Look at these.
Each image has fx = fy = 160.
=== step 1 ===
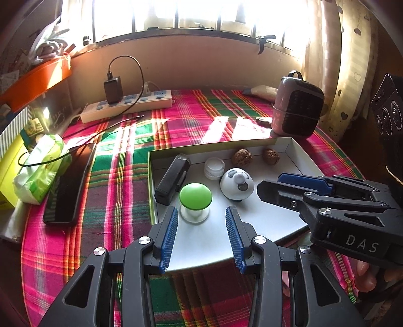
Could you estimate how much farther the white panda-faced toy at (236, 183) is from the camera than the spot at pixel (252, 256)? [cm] 11.3 centimetres
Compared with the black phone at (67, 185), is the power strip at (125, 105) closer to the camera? no
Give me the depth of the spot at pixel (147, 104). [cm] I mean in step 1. 33.2 centimetres
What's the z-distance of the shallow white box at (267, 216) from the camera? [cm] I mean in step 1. 17.4 centimetres
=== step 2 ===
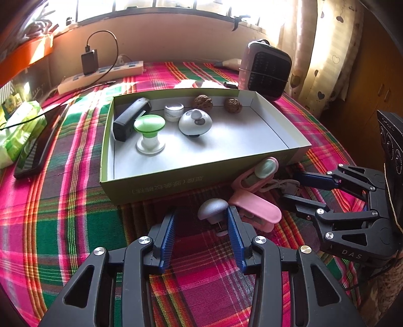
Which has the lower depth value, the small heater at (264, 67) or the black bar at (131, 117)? the black bar
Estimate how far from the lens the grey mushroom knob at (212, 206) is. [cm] 11.3 centimetres
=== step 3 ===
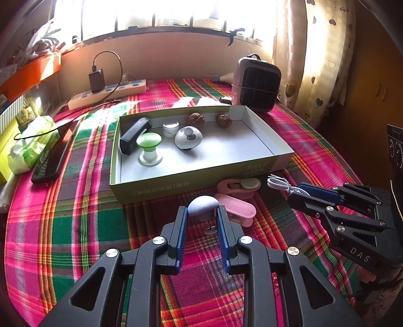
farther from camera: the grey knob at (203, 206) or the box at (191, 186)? the box
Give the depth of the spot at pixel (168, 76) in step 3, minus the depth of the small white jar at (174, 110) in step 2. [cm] 31.6 centimetres
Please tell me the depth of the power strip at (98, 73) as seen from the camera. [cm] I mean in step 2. 26.8 centimetres
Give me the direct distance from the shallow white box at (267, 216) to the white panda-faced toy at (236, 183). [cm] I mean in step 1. 5.7 centimetres
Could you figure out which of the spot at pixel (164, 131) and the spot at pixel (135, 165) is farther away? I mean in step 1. the spot at pixel (164, 131)
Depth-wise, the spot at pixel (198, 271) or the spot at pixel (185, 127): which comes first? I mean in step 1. the spot at pixel (198, 271)
